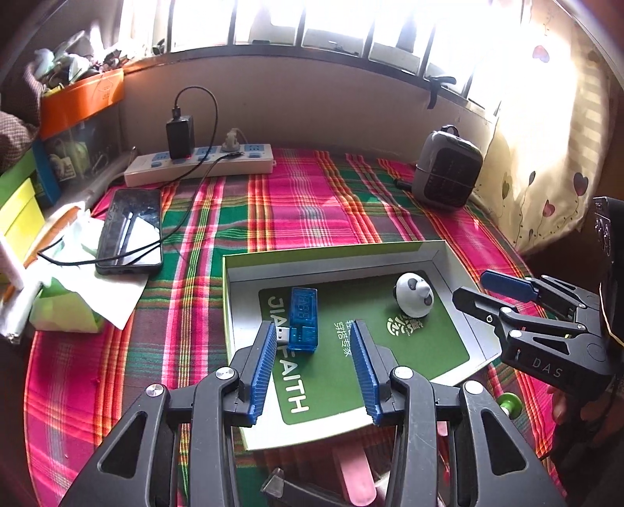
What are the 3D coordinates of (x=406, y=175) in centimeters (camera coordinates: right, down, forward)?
(20.1, -18.9, 45.4)

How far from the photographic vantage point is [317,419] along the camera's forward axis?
144mm

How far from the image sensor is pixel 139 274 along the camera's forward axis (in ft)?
0.626

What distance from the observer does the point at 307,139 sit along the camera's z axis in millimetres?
465

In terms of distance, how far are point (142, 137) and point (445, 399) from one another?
63.3cm

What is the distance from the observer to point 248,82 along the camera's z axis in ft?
1.188

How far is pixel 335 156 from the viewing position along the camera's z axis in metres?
0.450

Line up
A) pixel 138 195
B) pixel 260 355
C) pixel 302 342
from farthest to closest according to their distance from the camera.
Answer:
pixel 138 195, pixel 302 342, pixel 260 355

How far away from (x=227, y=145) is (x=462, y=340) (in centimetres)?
42.2

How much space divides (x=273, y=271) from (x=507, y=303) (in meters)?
0.191

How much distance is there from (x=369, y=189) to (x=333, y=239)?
15.8 cm

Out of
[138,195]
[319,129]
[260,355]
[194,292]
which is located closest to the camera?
[260,355]

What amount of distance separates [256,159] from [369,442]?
375 mm

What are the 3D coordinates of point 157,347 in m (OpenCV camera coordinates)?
(-0.125, 0.066, 0.158)

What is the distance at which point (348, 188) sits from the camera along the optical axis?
14.38 inches

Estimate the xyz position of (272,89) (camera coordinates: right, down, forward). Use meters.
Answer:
(-0.077, -0.350, 0.381)

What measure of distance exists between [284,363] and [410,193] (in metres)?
0.369

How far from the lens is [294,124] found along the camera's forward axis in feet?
1.441

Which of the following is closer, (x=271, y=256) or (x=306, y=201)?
(x=271, y=256)

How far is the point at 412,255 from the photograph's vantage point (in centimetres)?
25.1

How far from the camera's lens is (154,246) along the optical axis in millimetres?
210

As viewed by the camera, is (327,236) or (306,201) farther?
(306,201)

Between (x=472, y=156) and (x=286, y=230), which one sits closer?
(x=286, y=230)
